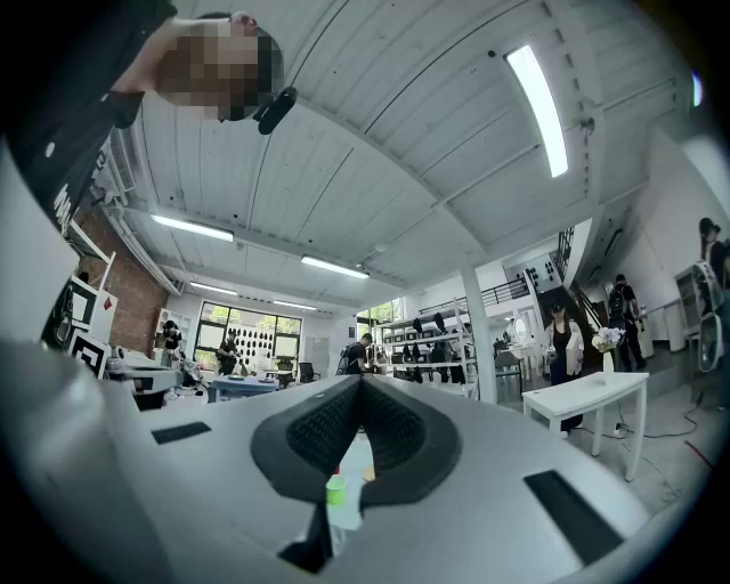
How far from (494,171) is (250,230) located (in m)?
3.32

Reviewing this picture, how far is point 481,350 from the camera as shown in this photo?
241.0 centimetres

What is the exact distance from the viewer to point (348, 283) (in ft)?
13.62

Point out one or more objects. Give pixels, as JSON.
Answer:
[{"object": "distant green cup", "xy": [334, 488]}]

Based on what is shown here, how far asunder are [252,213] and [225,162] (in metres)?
0.80

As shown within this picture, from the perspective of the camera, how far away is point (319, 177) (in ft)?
5.39

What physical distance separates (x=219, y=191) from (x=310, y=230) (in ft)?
4.46

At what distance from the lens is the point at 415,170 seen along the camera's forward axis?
154.5 cm

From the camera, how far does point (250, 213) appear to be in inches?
79.83

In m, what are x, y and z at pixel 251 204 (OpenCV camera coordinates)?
(-1.456, -1.111, 1.896)

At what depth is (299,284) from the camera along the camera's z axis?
13.608ft

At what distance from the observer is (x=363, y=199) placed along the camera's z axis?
192.3 cm

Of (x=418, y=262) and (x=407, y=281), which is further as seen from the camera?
(x=407, y=281)

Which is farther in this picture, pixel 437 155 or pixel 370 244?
pixel 370 244

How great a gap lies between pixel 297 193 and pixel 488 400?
4010mm

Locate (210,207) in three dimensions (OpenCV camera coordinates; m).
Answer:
(-2.129, -1.155, 1.804)

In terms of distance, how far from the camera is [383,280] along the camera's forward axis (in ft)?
12.06

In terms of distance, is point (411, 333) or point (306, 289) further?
point (306, 289)
